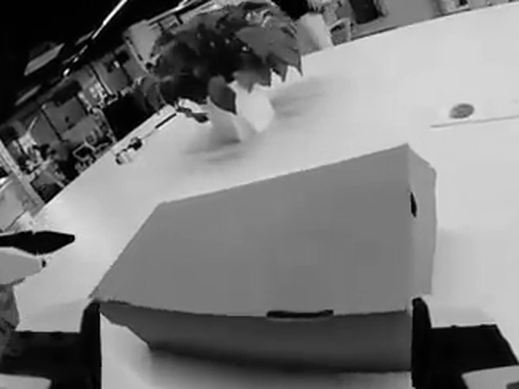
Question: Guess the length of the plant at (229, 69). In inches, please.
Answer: At full length, the plant at (229, 69) measures close to 13.7 inches.

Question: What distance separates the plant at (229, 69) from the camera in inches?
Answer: The camera is separated from the plant at (229, 69) by 24.3 inches.

